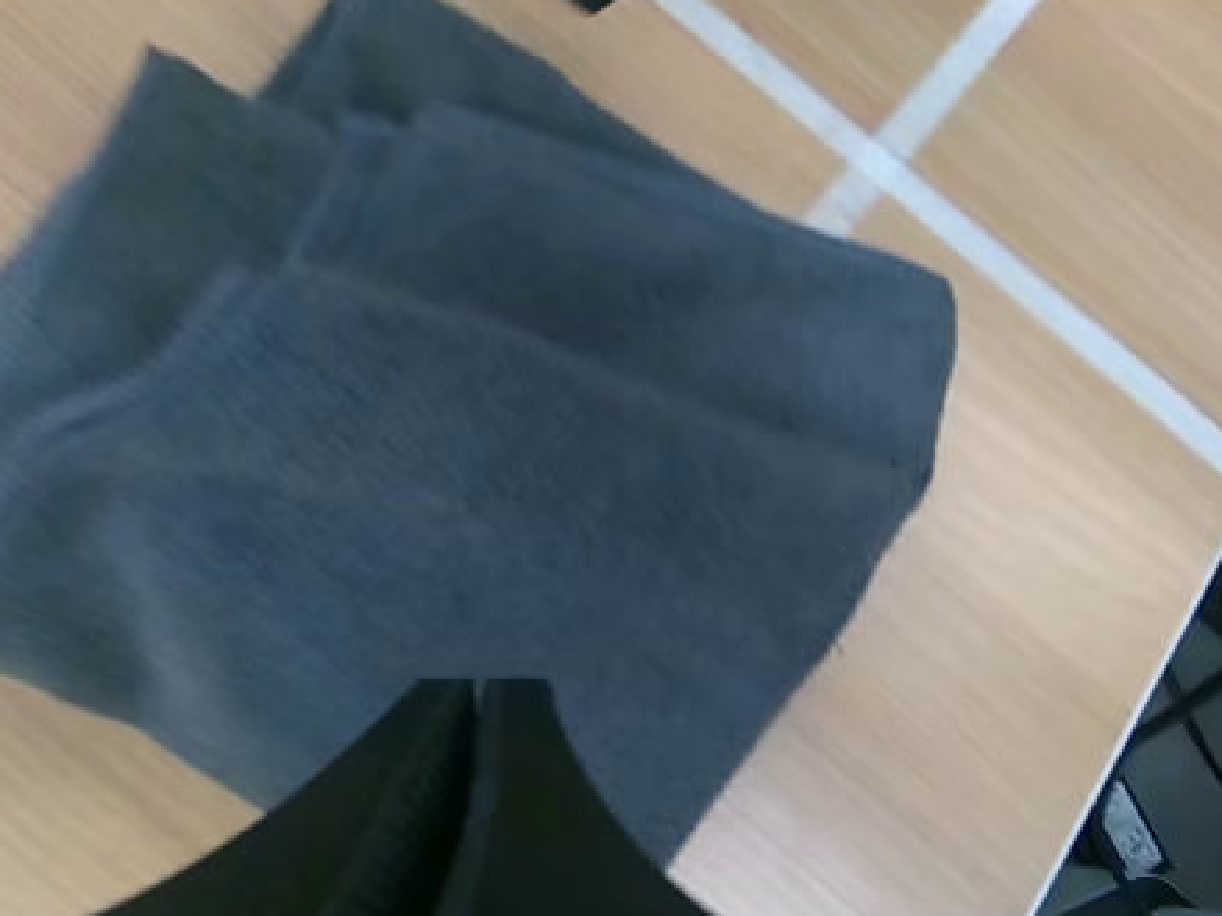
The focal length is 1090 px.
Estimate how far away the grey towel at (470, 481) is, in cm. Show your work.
Real size ~ 22.3 cm
Endpoints: (29, 239), (809, 668)
Size in the image = sqrt((809 - 29)**2 + (668 - 239)**2) = 890 px
Depth = focal length * real size / size in the image = 1090 * 22.3 / 890 = 27.3 cm
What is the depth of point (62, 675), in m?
0.239
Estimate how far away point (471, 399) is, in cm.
26.9
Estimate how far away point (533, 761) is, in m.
0.097
